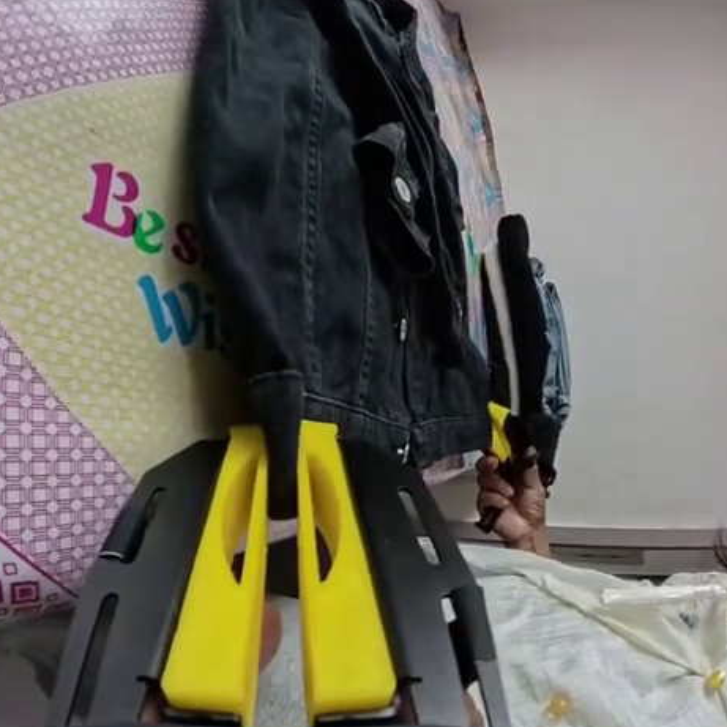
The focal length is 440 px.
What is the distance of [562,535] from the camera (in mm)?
1235

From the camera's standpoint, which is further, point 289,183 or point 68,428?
point 289,183

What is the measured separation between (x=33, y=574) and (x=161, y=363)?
0.260ft

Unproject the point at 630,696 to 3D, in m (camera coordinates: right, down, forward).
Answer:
(0.166, 0.180, 0.187)

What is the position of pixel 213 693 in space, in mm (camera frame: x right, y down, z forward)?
(-21, 50, 52)

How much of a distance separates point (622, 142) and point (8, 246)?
2.011 m

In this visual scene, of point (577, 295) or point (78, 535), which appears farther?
point (577, 295)

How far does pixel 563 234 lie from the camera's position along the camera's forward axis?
156.8 centimetres

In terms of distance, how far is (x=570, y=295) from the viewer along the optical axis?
1.518 meters

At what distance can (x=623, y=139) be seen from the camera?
1.521 m

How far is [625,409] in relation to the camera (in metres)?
1.363

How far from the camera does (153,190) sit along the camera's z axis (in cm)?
14.0

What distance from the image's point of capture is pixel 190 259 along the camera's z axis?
0.156m

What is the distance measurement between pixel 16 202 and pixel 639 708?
35.5 centimetres

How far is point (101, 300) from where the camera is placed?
0.120m

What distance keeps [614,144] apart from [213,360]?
6.370 feet

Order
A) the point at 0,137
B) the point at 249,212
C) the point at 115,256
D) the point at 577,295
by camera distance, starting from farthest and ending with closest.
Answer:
the point at 577,295 → the point at 249,212 → the point at 115,256 → the point at 0,137

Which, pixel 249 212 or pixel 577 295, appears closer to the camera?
pixel 249 212

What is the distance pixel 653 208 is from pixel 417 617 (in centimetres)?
186.5

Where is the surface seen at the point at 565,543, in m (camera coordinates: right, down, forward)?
(0.638, 0.521, 1.227)

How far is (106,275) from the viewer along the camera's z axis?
122mm

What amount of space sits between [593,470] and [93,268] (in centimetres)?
154.3

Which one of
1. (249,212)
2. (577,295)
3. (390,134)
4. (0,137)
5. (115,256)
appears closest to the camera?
(0,137)
